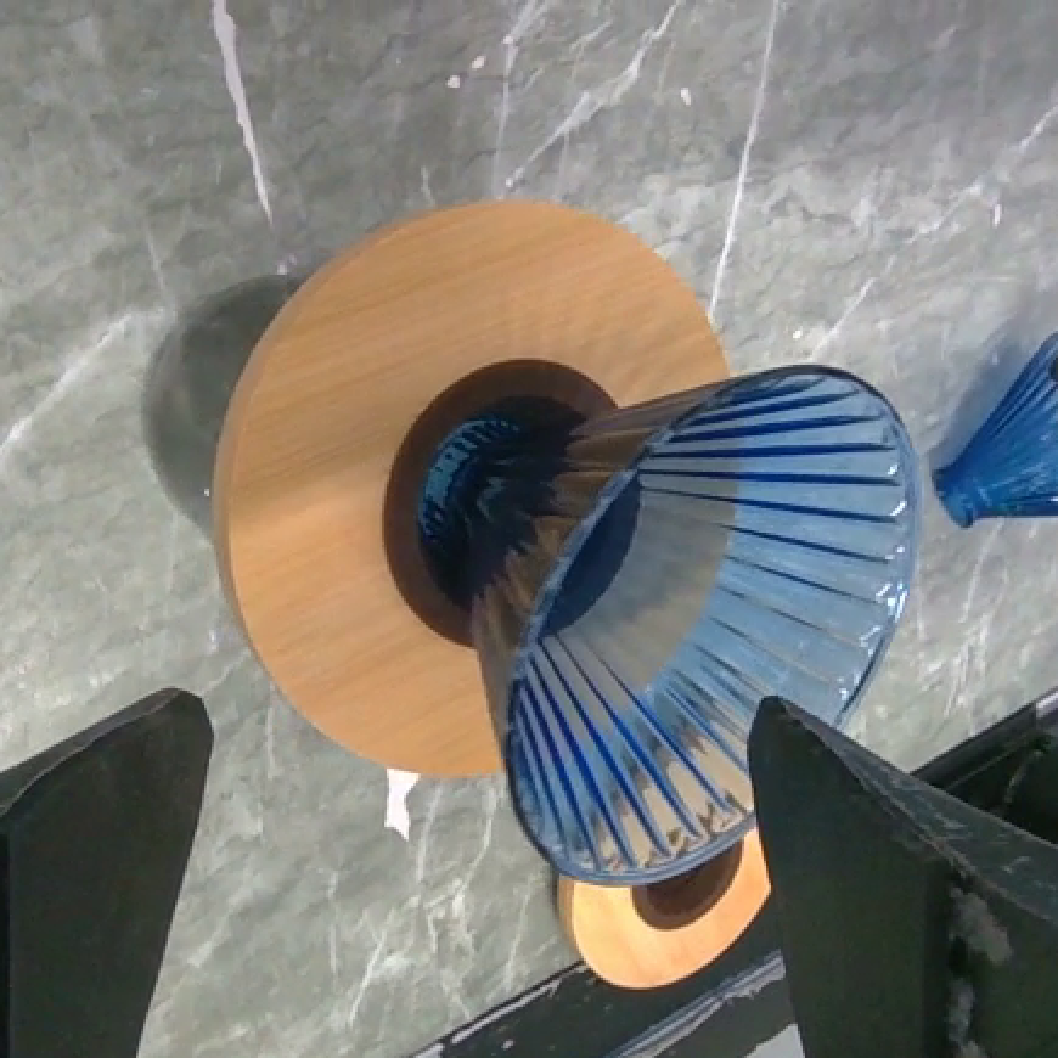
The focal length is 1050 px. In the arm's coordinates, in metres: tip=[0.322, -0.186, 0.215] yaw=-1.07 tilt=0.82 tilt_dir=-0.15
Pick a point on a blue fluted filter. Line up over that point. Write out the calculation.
Blue fluted filter: pixel (696, 524)
Going straight down, the gripper lands at: (310, 607)
Offset right in the picture ≈ 0.077 m
Offset up in the picture ≈ 0.013 m
Picture right, in the arm's axes = (cos(yaw), sin(yaw)) = (cos(-1.07), sin(-1.07)) = (0.480, -0.877)
Picture up, in the arm's axes = (-sin(yaw), cos(yaw)) = (0.877, 0.480)
Move = offset right × picture right + offset up × picture up = 0.077 × (0.480, -0.877) + 0.013 × (0.877, 0.480) = (0.048, -0.061) m
Target = tip + move = (0.322, -0.186) + (0.048, -0.061) = (0.370, -0.247) m
Distance to move = √(0.048² + (-0.061)²) = 0.078 m
Already lined up (within 0.02 m)? 0.078 ≥ 0.02, so no
